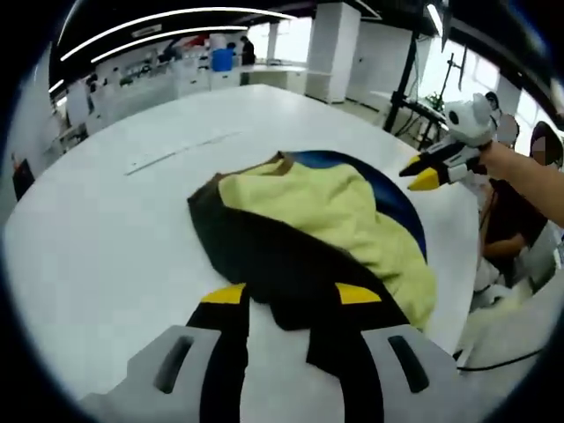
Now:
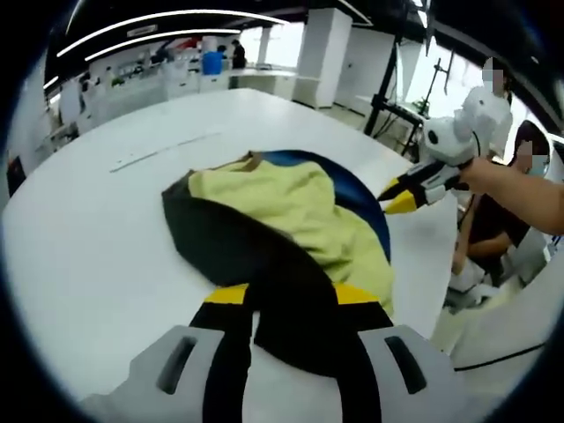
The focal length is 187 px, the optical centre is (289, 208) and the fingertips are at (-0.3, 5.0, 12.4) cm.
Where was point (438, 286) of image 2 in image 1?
[464, 289]
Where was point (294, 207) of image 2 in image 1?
[338, 216]
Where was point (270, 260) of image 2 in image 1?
[318, 272]
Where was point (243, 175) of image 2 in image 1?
[277, 180]
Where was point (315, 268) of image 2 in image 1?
[372, 281]
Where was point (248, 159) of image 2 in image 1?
[278, 160]
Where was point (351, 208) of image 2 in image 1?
[390, 214]
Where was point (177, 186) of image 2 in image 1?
[203, 191]
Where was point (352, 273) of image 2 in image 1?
[401, 282]
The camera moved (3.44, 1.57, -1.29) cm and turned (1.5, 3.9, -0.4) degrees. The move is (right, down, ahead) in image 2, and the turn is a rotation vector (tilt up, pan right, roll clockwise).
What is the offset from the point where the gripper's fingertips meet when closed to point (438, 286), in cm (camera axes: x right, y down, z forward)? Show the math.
Same point in image 1: (464, 289)
Lens distortion: too large to triangulate
Depth: about 19.5 cm
Right of the camera: about 22.4 cm
Down from the camera: about 11.8 cm
From the fingertips = (right, down, depth) - fingertips = (22.4, 11.8, 19.5) - (-0.3, 5.0, 12.4) = (22.7, 6.8, 7.1) cm
Between the fingers? no
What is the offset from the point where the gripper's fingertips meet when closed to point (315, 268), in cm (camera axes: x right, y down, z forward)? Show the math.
Same point in image 1: (372, 281)
Lens distortion: too large to triangulate
Depth: about 13.4 cm
Right of the camera: about 2.0 cm
Down from the camera: about 4.5 cm
From the fingertips = (right, down, depth) - fingertips = (2.0, 4.5, 13.4) - (-0.3, 5.0, 12.4) = (2.3, -0.5, 1.0) cm
Between the fingers? maybe
